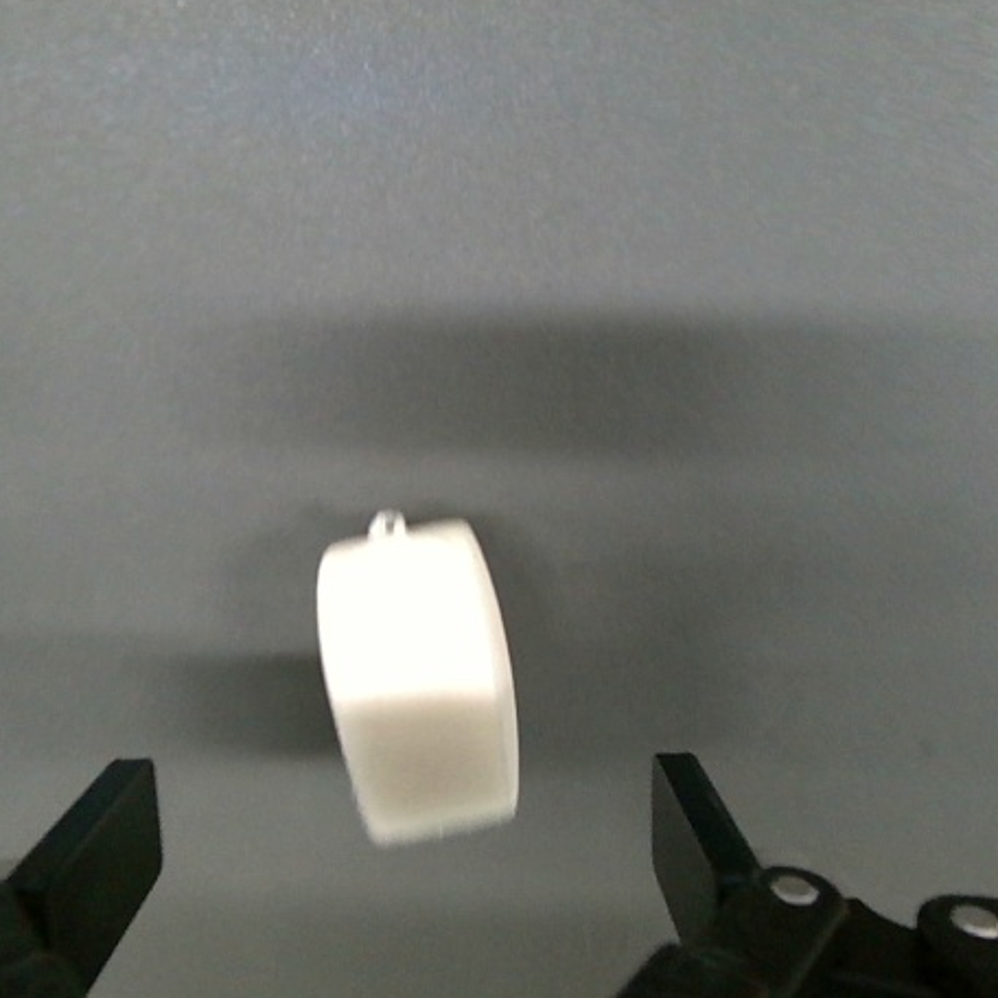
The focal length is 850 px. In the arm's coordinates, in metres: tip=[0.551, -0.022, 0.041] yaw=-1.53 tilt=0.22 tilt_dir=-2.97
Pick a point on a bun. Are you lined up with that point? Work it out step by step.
Bun: pixel (416, 679)
Going straight down, the gripper lands at: (409, 792)
Error right in the picture ≈ 0.002 m
Error up in the picture ≈ 0.025 m
Picture right, in the arm's axes = (cos(yaw), sin(yaw)) = (cos(-1.53), sin(-1.53)) = (0.041, -0.999)
Picture up, in the arm's axes = (-sin(yaw), cos(yaw)) = (0.999, 0.041)
Move = error right × picture right + error up × picture up = 0.002 × (0.041, -0.999) + 0.025 × (0.999, 0.041) = (0.025, -0.001) m
Goal = tip + move = (0.551, -0.022) + (0.025, -0.001) = (0.576, -0.023) m
Distance to move = √(0.025² + (-0.001)²) = 0.025 m
Lined up (within 0.02 m)? 0.025 ≥ 0.02, so no
